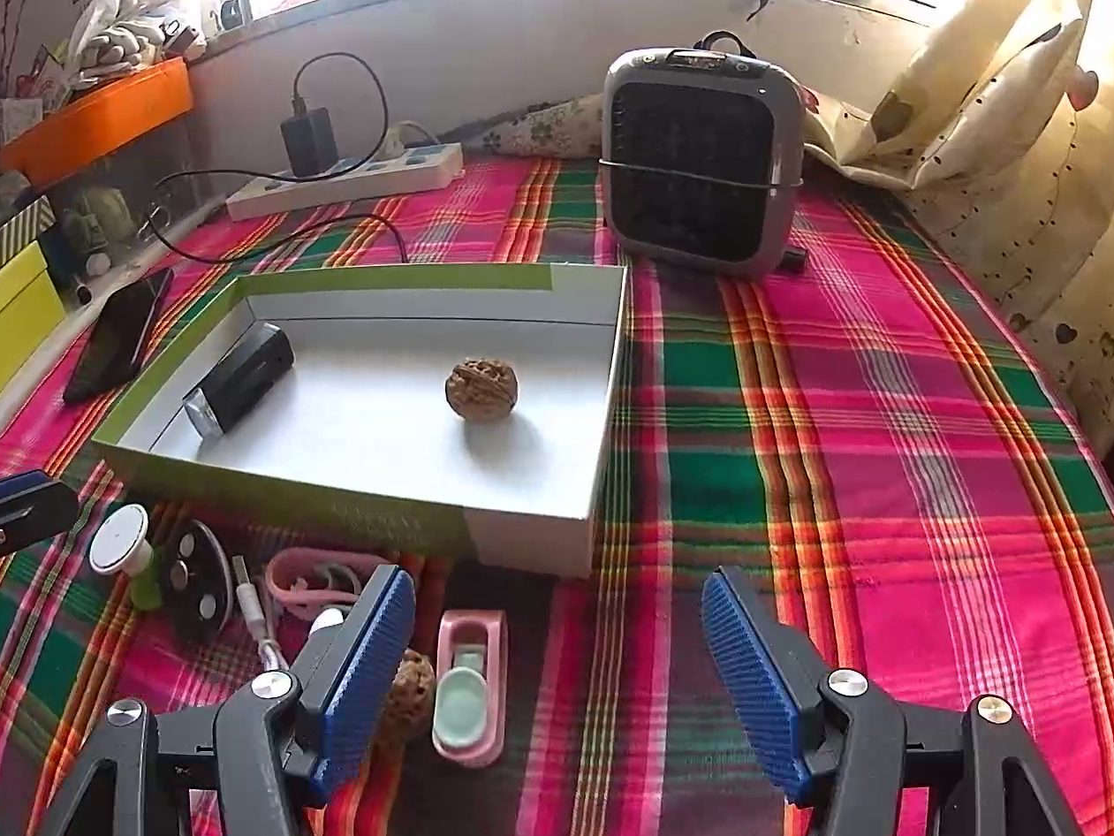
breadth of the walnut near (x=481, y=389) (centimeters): 3.1
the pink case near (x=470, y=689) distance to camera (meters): 0.135
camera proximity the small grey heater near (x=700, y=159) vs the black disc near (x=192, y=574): black disc
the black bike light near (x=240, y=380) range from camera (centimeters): 24.1
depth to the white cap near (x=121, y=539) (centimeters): 16.1
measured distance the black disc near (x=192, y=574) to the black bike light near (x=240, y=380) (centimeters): 11.2
